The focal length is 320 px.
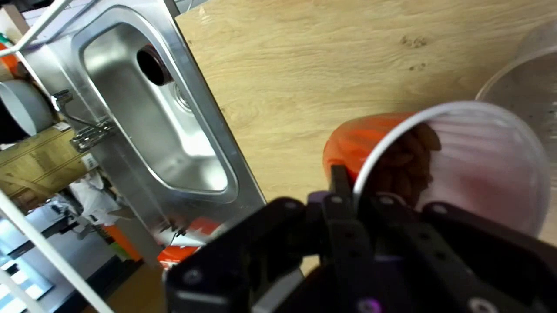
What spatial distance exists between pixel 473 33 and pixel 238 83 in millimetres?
317

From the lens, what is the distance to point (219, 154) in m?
0.658

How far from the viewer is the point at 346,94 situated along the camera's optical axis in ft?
1.330

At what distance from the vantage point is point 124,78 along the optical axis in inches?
32.23

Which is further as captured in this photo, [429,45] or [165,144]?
[165,144]

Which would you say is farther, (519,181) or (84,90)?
(84,90)

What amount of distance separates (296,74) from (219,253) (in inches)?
14.35

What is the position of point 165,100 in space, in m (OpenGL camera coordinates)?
(-0.315, 0.155, -0.865)

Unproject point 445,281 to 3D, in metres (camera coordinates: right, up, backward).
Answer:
(0.040, -0.030, -0.077)

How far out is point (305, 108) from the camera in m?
0.455

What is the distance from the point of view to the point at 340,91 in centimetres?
40.8

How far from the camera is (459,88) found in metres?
0.330

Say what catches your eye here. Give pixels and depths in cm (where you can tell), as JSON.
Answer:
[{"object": "dark cup", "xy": [153, 66], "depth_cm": 72.8}, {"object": "clear cup", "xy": [528, 94]}]

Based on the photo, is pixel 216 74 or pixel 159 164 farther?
pixel 159 164

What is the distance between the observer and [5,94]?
3.316 feet

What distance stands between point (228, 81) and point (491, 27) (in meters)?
0.349

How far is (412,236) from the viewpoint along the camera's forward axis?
9.8cm

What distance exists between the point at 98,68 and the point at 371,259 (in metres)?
0.872
